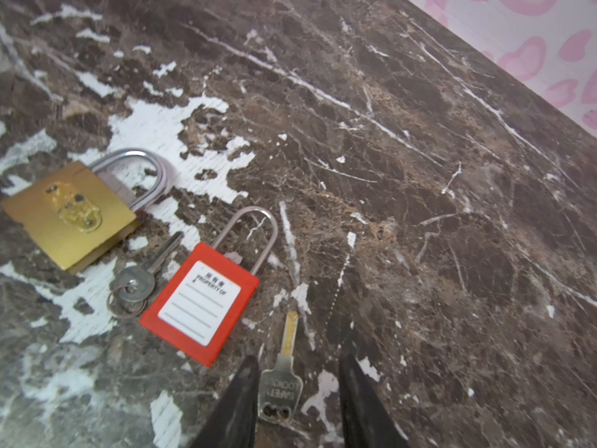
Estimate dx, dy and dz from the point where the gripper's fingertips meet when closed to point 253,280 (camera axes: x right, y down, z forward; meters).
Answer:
(-0.023, -0.022, 0.041)

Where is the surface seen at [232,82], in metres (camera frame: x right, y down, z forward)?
(-0.056, -0.113, 0.215)

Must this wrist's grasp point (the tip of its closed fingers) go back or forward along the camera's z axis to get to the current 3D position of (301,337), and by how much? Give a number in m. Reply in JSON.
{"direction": "forward", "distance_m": 0.056}

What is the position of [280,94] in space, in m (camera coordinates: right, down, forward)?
(-0.016, -0.109, 0.226)

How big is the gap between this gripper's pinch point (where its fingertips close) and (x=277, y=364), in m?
0.05

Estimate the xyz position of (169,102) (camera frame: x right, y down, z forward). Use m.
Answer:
(-0.097, -0.085, 0.189)

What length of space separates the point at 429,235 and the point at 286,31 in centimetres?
24.0

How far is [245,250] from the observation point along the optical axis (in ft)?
0.53

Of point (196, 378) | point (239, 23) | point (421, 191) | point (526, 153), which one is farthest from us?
point (526, 153)

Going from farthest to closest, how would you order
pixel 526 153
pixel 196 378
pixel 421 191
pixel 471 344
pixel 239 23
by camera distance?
pixel 526 153 > pixel 239 23 > pixel 421 191 > pixel 471 344 > pixel 196 378

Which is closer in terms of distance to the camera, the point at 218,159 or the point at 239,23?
the point at 218,159

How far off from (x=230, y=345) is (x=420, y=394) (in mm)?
121

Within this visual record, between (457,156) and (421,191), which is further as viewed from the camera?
(457,156)

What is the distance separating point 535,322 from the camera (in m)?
0.21

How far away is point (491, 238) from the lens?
23.0cm

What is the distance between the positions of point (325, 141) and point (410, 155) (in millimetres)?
89

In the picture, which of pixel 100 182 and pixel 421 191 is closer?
pixel 100 182

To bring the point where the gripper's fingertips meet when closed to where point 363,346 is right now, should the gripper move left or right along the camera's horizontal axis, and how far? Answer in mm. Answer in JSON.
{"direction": "right", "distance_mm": 42}

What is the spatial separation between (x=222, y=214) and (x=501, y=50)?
1.680 feet

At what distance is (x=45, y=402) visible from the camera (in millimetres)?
109

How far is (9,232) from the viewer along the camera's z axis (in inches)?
5.11

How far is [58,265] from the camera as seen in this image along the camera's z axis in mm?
130

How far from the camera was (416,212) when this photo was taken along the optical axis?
0.22m

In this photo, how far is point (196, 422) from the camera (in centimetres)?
12.1

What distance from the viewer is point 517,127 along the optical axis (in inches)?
12.86

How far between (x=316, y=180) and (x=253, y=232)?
0.217 ft

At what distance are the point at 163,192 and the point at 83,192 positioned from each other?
0.129ft
